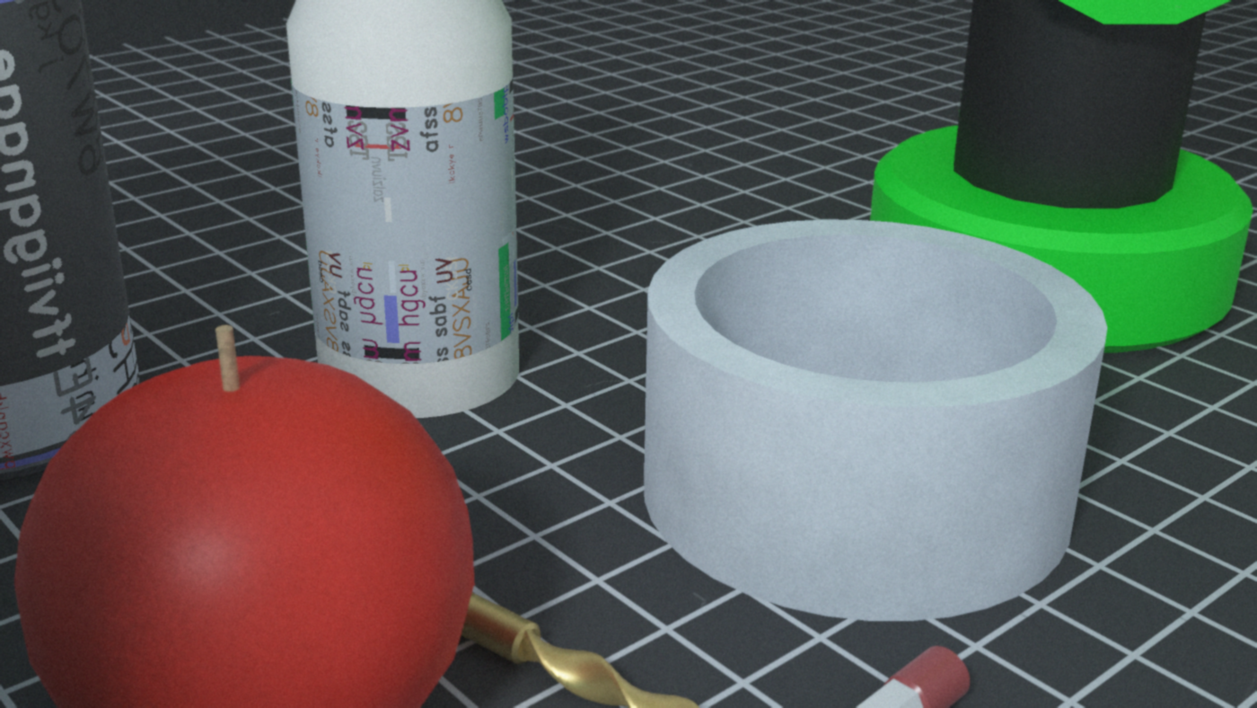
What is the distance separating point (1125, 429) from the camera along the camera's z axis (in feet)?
1.164

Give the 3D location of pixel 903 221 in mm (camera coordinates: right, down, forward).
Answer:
(78, -38, 406)

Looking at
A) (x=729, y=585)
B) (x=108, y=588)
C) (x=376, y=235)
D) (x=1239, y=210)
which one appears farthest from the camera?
(x=1239, y=210)

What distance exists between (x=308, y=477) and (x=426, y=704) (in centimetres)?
6.7

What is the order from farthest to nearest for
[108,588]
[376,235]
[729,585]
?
1. [376,235]
2. [729,585]
3. [108,588]

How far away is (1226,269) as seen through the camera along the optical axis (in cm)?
39.5

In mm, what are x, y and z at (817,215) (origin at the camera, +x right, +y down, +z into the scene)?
(64, -47, 486)

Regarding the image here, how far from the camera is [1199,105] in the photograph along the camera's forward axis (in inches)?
24.06

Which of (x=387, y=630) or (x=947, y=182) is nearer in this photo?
(x=387, y=630)

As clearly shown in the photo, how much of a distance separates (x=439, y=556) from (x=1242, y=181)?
403 millimetres

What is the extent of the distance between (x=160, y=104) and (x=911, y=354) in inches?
14.69

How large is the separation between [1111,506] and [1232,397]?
0.071m

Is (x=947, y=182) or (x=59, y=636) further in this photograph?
(x=947, y=182)

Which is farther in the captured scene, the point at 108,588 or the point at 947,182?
the point at 947,182

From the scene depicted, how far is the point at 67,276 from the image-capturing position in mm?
316

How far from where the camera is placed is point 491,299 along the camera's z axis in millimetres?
352

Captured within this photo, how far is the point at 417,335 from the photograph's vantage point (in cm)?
34.5

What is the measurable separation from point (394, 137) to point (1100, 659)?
0.185 m

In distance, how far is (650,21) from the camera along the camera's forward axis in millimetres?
737

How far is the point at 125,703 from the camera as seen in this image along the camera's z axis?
8.17 inches

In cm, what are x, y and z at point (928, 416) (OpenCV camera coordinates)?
(5.5, 1.1, 26.3)

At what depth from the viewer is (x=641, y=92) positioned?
617 millimetres

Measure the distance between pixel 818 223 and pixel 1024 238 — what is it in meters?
0.069
